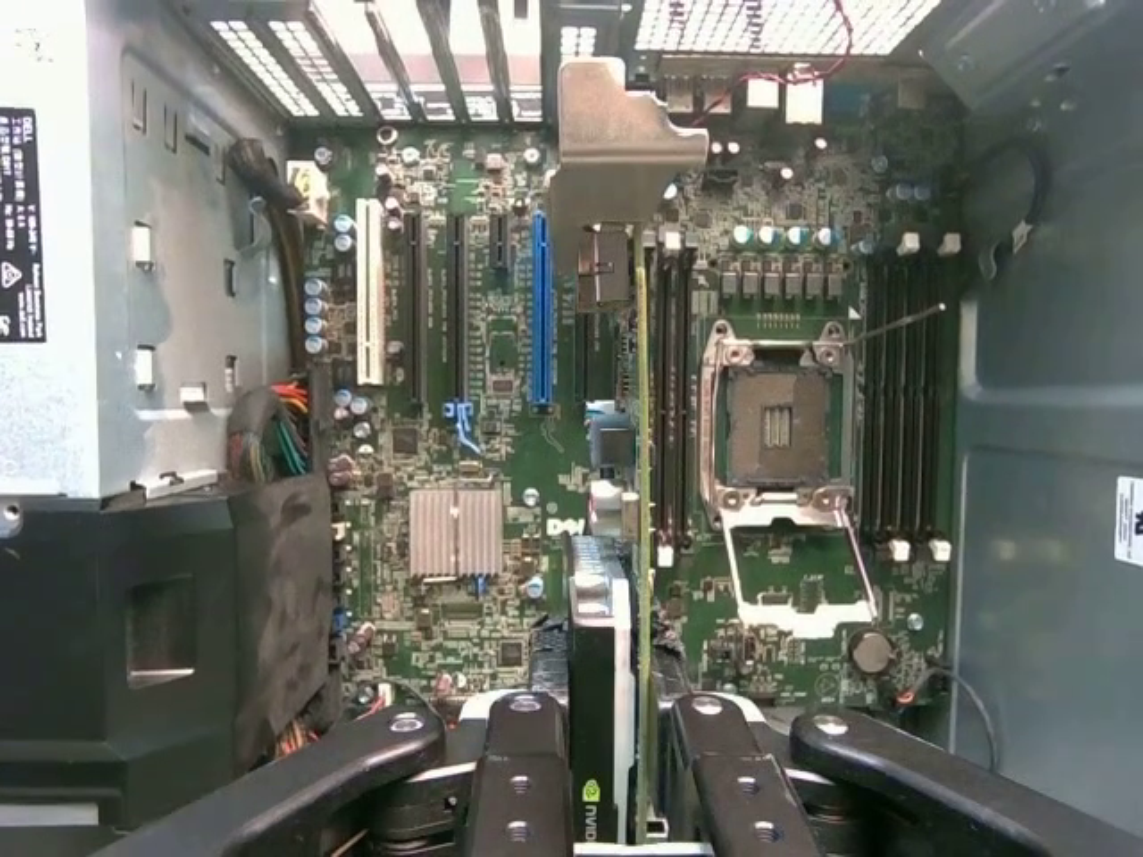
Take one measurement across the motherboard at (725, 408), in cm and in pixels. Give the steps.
Real size ~ 30.3 cm
Opposite edges: (334, 426), (950, 398)
Apparent size = sqrt((950 - 334)**2 + (426 - 398)**2) = 617 px
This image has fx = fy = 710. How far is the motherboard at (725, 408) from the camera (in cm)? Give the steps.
Distance from the camera = focal length * real size / apparent size = 710 * 30.3 / 617 = 34.9 cm
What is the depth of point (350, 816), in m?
0.089
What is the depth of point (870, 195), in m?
0.344
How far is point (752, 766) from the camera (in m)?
0.089
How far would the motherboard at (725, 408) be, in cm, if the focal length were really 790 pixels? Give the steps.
Distance from the camera = focal length * real size / apparent size = 790 * 30.3 / 617 = 38.8 cm
